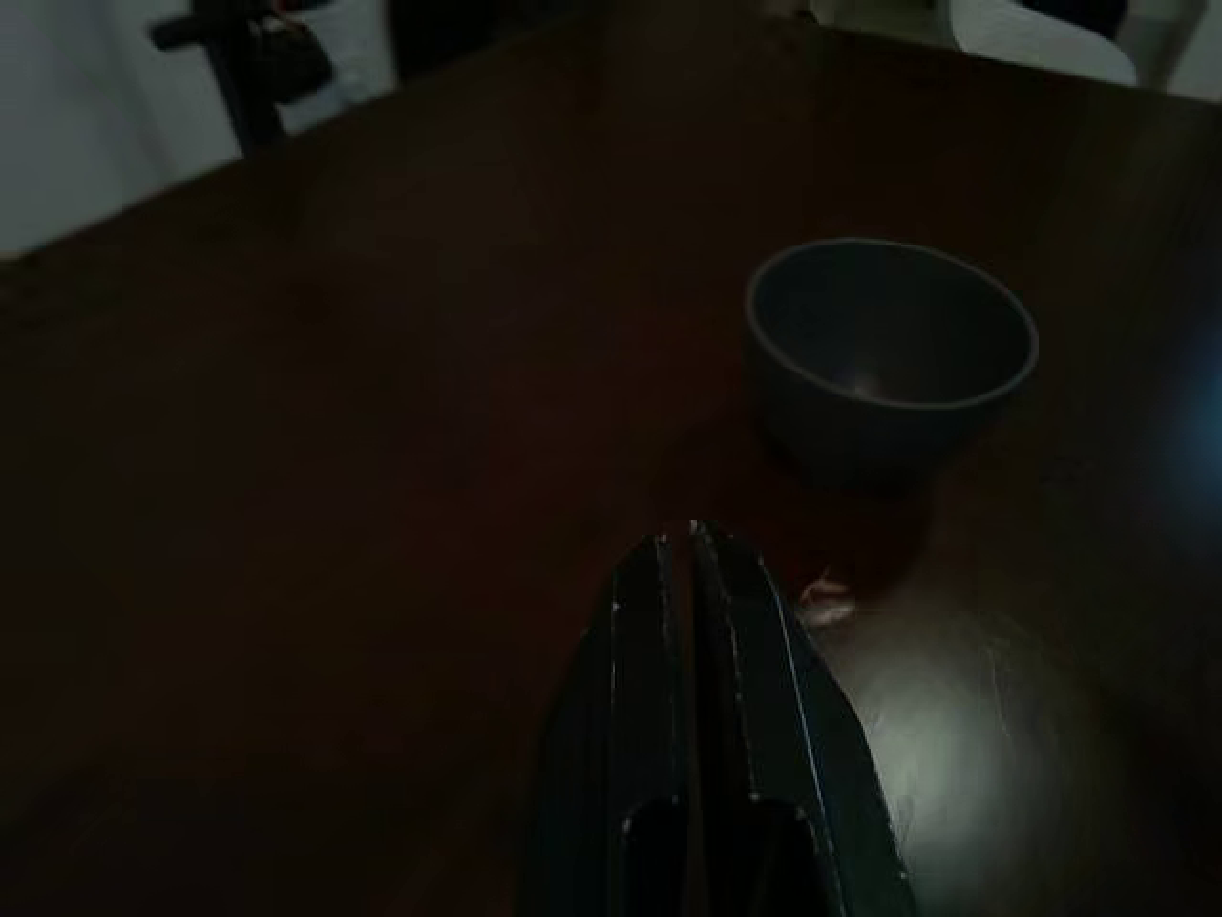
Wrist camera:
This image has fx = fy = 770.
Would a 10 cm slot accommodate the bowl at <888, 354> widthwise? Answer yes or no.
yes
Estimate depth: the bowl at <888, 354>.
27.0 cm
